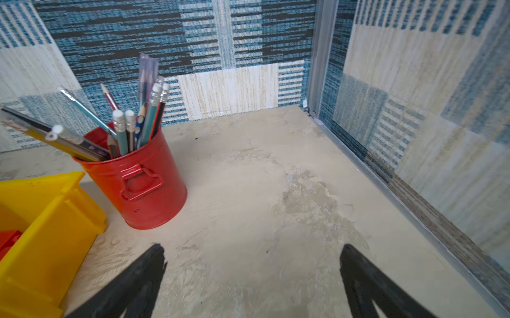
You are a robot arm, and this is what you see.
the yellow bin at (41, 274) relative to gripper ... left by 19.8 cm / down by 8.2 cm / forward by 4.4 cm
the red pencil cup offset from gripper (L/R) ... left by 12.3 cm
